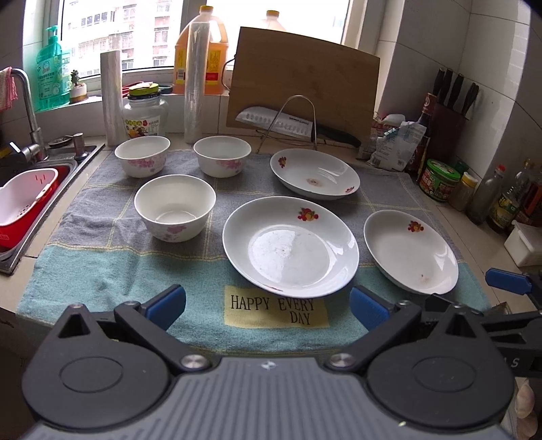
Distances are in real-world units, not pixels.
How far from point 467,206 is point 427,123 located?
0.824 feet

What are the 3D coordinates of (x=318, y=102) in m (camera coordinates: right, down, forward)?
(0.116, -0.287, 0.530)

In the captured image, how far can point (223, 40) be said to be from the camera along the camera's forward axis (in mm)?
495

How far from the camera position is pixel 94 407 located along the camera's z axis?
1.38 inches

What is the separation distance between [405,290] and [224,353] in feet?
0.792

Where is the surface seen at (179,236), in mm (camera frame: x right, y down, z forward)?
(-112, 14, 304)

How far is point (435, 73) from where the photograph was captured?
1.726ft

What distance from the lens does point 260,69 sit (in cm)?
48.6

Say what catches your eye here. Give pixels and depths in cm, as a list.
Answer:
- sink [52, 213]: 32.7 cm
- cutting board [301, 81]: 50.6 cm
- knife block [451, 115]: 50.9 cm

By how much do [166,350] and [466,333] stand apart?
0.100m

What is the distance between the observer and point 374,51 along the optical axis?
576 mm

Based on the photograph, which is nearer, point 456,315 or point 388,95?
point 456,315

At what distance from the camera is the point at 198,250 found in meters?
0.323

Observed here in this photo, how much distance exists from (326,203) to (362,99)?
0.308 m

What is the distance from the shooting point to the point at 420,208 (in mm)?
499

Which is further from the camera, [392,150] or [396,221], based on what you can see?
[392,150]

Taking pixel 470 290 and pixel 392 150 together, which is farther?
pixel 392 150

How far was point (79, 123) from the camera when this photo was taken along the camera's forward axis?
53.7cm
